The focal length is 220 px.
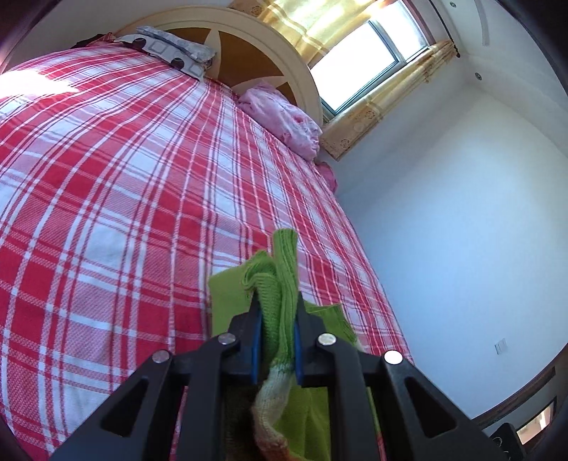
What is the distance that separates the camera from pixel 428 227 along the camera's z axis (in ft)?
4.630

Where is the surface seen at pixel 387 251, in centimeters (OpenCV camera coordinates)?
(91.7, 8.7, 163.8)

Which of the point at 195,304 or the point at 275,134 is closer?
the point at 195,304

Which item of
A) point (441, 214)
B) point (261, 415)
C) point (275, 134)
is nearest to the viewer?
point (261, 415)

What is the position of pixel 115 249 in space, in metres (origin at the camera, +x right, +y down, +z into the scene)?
(-0.163, 0.008, 0.174)

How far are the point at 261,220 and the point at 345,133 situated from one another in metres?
1.485

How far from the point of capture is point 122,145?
0.249 meters

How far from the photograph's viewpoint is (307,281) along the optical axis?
408 mm

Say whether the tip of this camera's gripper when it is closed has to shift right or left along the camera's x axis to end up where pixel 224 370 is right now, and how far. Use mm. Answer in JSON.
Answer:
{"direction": "left", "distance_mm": 18}

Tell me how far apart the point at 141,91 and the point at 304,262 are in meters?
0.620

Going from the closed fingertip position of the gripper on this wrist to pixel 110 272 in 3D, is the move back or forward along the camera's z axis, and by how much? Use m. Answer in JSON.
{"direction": "forward", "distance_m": 0.030}

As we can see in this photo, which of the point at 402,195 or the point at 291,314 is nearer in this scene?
the point at 291,314

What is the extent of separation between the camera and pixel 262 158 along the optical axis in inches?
26.15

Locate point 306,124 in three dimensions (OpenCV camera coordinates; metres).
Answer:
(0.178, -0.715, 1.175)

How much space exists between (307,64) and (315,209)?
1.238 meters

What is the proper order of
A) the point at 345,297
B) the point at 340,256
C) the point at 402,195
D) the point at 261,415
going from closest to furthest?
the point at 261,415
the point at 345,297
the point at 340,256
the point at 402,195

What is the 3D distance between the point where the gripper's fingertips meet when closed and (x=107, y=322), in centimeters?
15.0

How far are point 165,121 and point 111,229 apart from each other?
347mm

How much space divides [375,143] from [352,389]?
2.199 meters

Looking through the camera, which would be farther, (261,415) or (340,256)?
(340,256)

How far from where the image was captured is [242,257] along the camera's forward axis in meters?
0.317

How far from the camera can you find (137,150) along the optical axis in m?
0.272

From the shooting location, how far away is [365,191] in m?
2.004

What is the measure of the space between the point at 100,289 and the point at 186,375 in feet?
0.498

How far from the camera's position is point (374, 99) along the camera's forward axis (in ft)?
4.382

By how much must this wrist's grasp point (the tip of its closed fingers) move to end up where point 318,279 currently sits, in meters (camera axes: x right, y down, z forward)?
(0.087, 0.046, 0.312)

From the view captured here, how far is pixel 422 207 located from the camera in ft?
4.906
